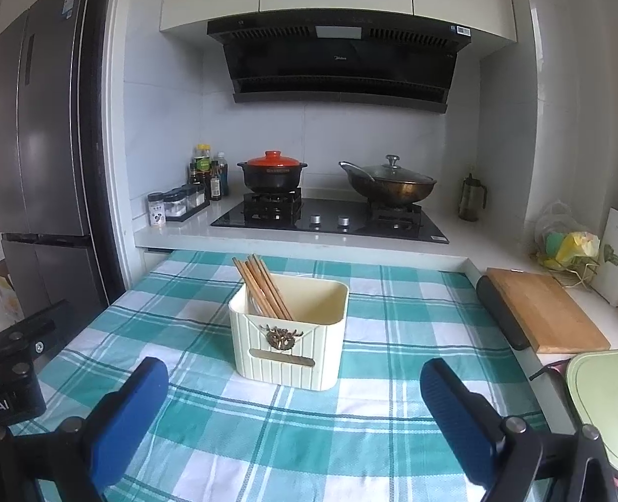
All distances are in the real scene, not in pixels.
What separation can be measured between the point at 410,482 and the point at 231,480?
21.4 cm

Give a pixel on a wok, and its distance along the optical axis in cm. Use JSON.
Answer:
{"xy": [390, 184], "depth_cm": 91.8}

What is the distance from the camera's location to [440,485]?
265 mm

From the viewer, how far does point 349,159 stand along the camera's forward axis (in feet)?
4.24

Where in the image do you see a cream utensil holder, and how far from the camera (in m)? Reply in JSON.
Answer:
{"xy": [290, 336], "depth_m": 0.391}

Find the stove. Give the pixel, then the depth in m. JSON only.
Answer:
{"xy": [328, 217], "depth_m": 1.053}

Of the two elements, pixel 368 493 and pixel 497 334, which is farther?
pixel 497 334

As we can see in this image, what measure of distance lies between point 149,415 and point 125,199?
3.018ft

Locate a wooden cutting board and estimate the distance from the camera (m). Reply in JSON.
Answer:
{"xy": [542, 309], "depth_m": 0.488}

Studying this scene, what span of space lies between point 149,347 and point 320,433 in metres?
0.34

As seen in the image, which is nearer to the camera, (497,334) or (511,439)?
(511,439)

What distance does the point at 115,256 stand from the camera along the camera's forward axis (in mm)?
855

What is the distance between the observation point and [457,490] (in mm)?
253

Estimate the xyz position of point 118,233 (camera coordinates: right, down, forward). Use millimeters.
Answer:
(-593, -63, 826)

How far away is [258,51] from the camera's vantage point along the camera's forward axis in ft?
3.22

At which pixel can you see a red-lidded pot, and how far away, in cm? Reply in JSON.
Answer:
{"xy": [272, 173], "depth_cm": 101.6}

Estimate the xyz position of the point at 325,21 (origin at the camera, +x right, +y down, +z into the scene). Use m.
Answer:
(0.063, -0.737, 0.781)

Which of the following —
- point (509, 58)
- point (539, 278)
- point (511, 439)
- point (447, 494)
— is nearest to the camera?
point (511, 439)

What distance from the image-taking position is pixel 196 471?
0.918ft

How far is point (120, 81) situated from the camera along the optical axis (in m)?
0.69

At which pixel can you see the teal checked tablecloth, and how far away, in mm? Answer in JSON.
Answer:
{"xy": [299, 461], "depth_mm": 311}

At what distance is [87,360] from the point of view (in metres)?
0.43

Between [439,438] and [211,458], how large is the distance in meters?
0.30
